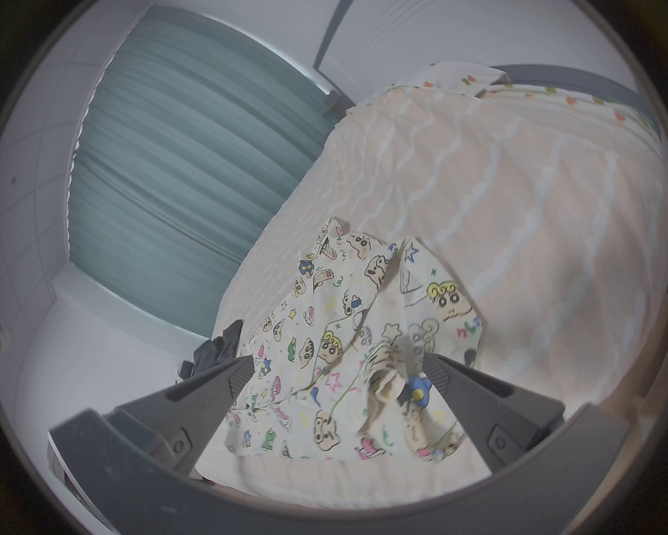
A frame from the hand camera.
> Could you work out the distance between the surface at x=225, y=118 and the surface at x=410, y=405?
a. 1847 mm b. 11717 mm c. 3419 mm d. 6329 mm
a
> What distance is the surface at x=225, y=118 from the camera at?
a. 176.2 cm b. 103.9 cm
b
